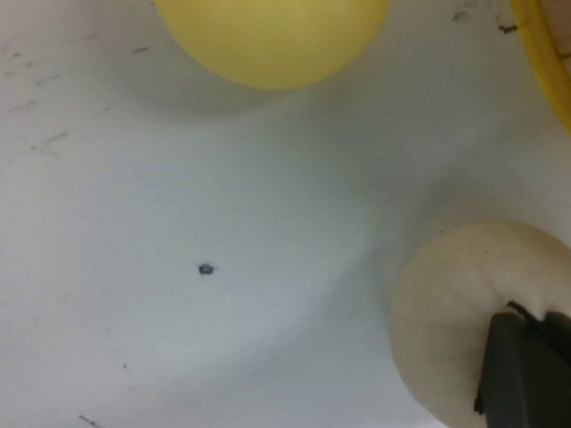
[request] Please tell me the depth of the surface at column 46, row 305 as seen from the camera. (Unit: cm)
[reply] 16.0
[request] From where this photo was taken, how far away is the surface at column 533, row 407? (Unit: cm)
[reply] 8.2
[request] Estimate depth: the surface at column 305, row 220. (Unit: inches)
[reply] 5.8
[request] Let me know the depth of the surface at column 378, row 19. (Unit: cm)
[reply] 12.0
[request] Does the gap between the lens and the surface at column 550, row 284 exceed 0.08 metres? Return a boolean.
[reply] true
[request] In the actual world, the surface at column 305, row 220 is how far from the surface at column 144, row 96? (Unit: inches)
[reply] 2.1
